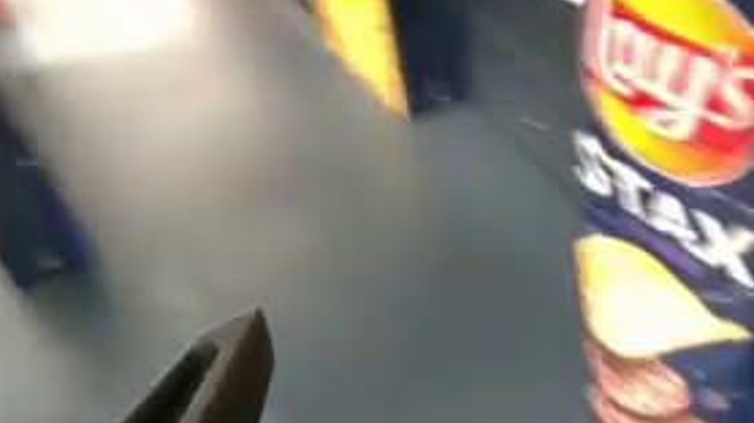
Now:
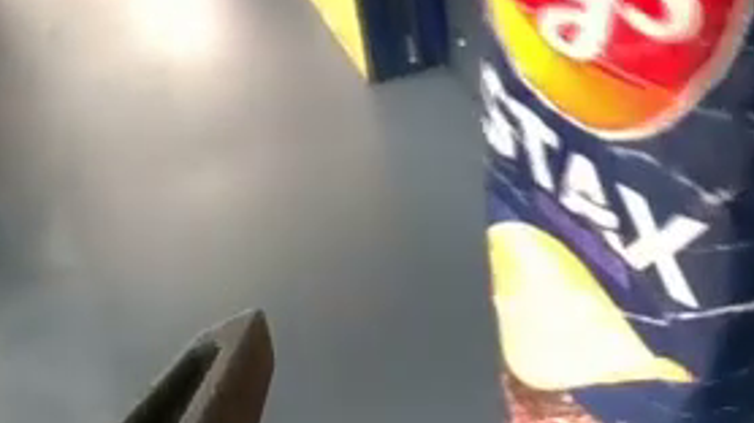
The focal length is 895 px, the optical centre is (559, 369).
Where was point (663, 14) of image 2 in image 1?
[734, 116]
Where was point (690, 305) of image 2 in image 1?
[752, 286]
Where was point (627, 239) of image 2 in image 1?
[703, 246]
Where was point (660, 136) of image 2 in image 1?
[731, 184]
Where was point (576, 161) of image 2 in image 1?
[664, 198]
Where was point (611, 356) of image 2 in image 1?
[688, 327]
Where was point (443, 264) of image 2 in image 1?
[499, 269]
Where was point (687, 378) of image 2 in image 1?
[749, 338]
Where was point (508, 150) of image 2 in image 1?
[603, 190]
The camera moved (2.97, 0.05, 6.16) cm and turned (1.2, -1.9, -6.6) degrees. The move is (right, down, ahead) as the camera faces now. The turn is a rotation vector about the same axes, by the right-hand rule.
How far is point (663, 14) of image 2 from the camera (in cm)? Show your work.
Match in image 1: (734, 116)
Lens distortion: small
Corrected for the turn = (734, 116) rotated by (-1.2, 1.9, 6.6) degrees = (791, 158)
Shift in y = 158 − 14 = 144 px
Pixels from centre = 158 − 369 = -211 px
Depth = (focal length × move down − pixels from centre × move ahead) / shift = (895 × 0.05 − (-211) × 6.16) / 144 = (44.75 − (-1299.76)) / 144 = 1344.51 / 144 = 9.3 cm
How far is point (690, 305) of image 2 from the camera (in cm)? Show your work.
Match in image 1: (752, 286)
Lens distortion: small
Corrected for the turn = (752, 286) rotated by (-1.2, 1.9, 6.6) degrees = (790, 329)
Shift in x = 790 − 690 = 100 px
Pixels from centre = 790 − 559 = 231 px
Depth = (focal length × move right − pixels from centre × move ahead) / shift = (895 × 2.97 − 231 × 6.16) / 100 = (2658.15 − 1422.96) / 100 = 1235.19 / 100 = 12.4 cm
